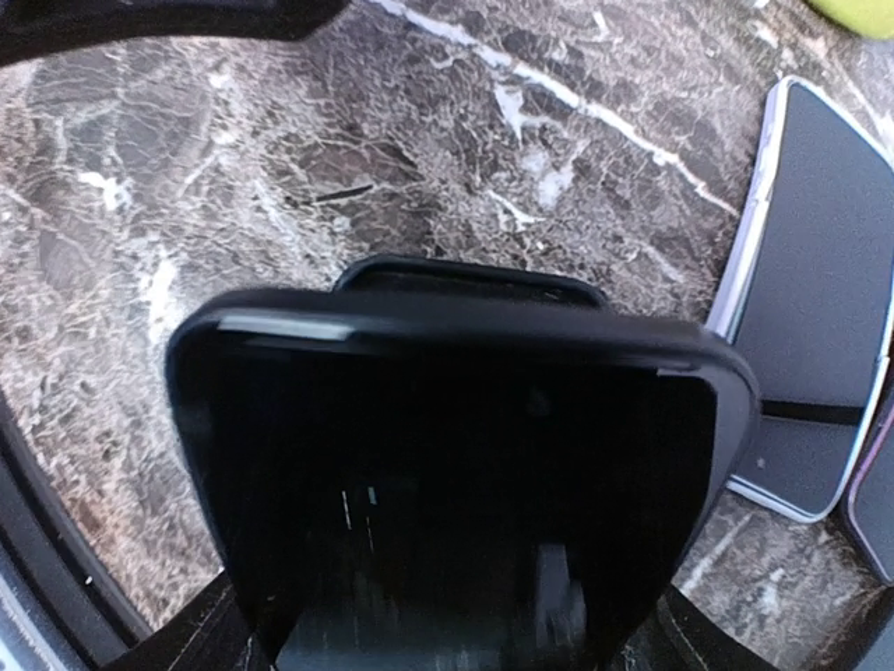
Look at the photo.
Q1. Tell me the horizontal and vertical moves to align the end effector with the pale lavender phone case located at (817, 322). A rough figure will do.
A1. 5 inches right, 2 inches up

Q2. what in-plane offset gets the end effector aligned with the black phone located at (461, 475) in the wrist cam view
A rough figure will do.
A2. 0 inches right, 2 inches up

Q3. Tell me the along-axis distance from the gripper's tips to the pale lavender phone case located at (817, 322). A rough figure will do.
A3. 2 inches

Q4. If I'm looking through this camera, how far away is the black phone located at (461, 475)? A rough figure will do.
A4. 2 inches

